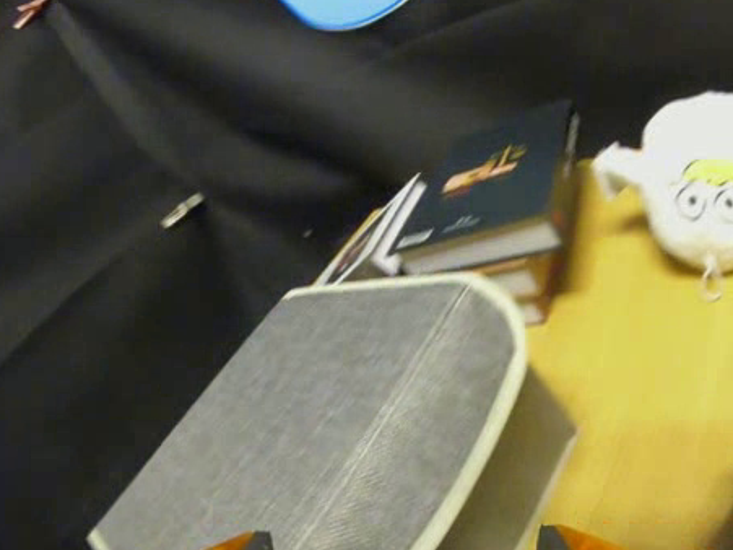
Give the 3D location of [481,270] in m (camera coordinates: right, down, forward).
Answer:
(0.105, -0.005, 0.479)

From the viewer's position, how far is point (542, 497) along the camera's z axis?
33.0cm

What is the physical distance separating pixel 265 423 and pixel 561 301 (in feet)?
1.115

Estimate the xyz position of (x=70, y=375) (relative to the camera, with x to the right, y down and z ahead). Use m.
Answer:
(-0.588, 0.209, 0.922)

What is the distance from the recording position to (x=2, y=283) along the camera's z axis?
879 millimetres

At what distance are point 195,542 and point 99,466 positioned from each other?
33.03 inches

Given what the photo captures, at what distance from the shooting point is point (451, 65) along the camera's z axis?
30.19 inches

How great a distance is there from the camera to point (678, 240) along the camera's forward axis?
0.398 m

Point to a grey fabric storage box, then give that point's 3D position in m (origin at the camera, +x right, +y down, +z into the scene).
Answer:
[346, 467], at (-0.010, 0.098, 0.223)

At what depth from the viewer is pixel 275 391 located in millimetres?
312

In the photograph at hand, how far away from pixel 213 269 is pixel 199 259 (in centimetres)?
4.1

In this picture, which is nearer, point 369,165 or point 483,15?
point 483,15

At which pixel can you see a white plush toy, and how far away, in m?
[717,181], 0.362 m

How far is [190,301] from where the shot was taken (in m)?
1.094

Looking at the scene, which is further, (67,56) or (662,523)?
(67,56)

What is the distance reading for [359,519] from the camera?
0.206 m

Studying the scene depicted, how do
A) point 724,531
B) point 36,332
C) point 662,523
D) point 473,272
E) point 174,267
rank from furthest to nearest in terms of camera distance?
point 174,267 → point 36,332 → point 473,272 → point 662,523 → point 724,531

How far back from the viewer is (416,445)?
0.755 feet

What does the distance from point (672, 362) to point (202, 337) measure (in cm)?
93.3
